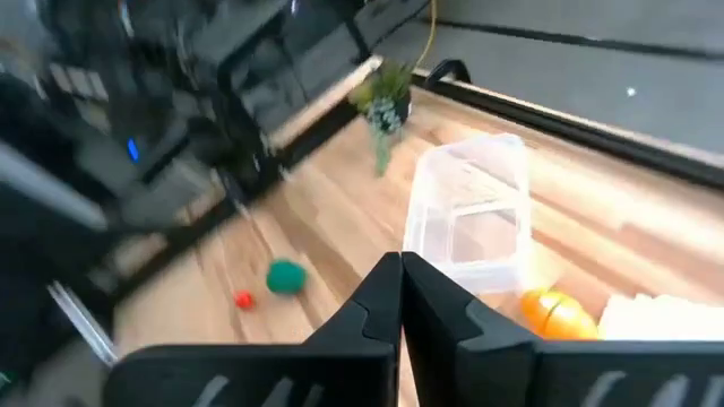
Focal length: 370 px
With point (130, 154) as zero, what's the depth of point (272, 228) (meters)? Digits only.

-0.405

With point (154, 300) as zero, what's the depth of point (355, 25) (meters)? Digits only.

2.335

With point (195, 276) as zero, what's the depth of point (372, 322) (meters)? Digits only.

-0.585

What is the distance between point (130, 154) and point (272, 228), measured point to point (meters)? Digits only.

0.680

